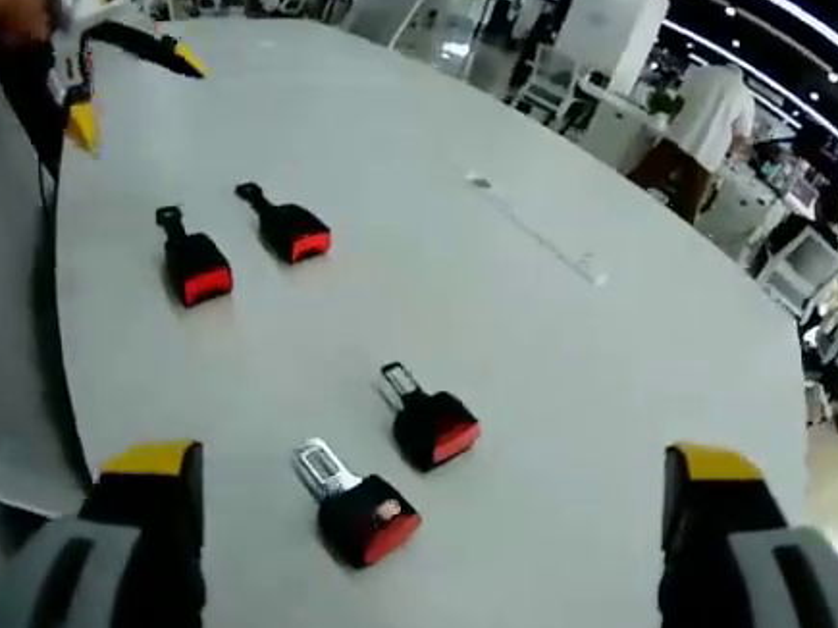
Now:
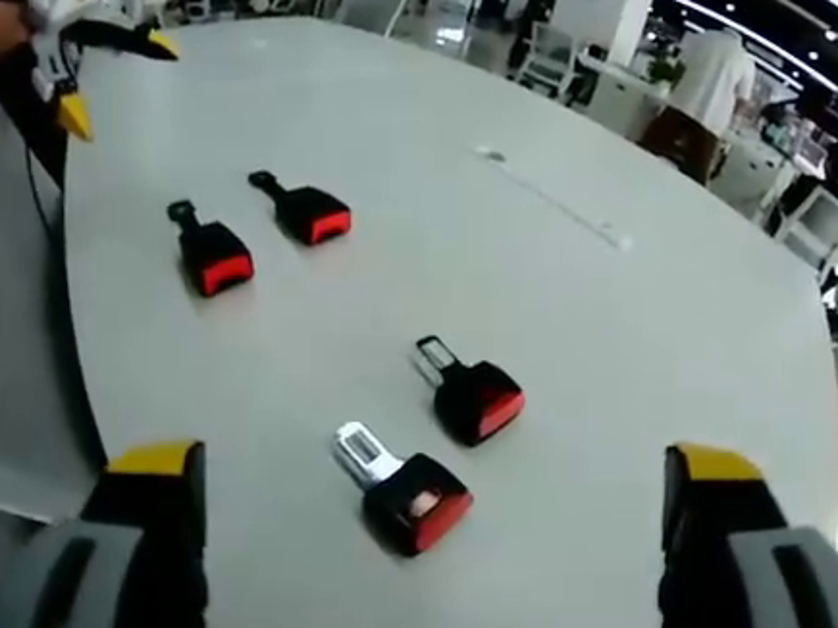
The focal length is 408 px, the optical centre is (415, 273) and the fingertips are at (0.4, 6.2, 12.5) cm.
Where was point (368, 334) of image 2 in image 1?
[339, 355]
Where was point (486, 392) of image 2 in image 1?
[442, 421]
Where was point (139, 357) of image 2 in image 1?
[120, 360]
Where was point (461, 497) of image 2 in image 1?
[409, 518]
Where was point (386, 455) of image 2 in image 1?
[344, 472]
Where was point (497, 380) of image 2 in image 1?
[454, 410]
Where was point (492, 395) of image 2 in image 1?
[447, 425]
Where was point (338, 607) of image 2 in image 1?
[289, 614]
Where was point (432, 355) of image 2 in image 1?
[395, 381]
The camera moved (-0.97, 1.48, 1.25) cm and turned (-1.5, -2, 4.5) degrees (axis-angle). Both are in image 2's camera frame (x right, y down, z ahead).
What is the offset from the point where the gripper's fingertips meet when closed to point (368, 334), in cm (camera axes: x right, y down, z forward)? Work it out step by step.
In image 1: (339, 355)
Lens distortion: too large to triangulate
Estimated depth ≈ 30.6 cm
Right of the camera = (x - centre x) · depth / focal length = (368 - 415) · 30.6 / 408 = -3.5 cm
Down from the camera = (y - centre y) · depth / focal length = (334 - 273) · 30.6 / 408 = 4.6 cm
From the fingertips = (right, down, depth) - fingertips = (-3.5, 4.6, 30.6) - (0.4, 6.2, 12.5) = (-3.9, -1.6, 18.1) cm
Between the fingers? no
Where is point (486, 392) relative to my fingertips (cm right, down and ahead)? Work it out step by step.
In image 1: (442, 421)
Lens distortion: too large to triangulate
Estimated depth ≈ 25.1 cm
Right of the camera ≈ 4.5 cm
Down from the camera ≈ 7.6 cm
From the fingertips = (right, down, depth) - fingertips = (4.5, 7.6, 25.1) - (0.4, 6.2, 12.5) = (4.1, 1.4, 12.6) cm
Between the fingers? no
